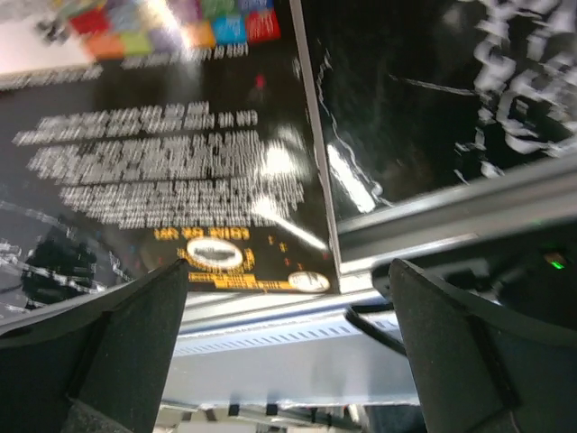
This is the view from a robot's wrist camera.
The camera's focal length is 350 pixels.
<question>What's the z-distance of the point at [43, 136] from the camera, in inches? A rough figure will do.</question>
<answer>5 in</answer>
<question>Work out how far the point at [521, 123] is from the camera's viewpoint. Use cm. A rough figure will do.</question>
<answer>13 cm</answer>
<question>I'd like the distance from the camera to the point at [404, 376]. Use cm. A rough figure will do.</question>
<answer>47 cm</answer>
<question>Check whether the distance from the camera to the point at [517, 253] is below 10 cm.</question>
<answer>no</answer>
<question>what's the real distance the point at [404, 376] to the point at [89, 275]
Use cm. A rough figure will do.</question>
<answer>41 cm</answer>
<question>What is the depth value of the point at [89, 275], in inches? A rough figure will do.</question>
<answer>10 in</answer>
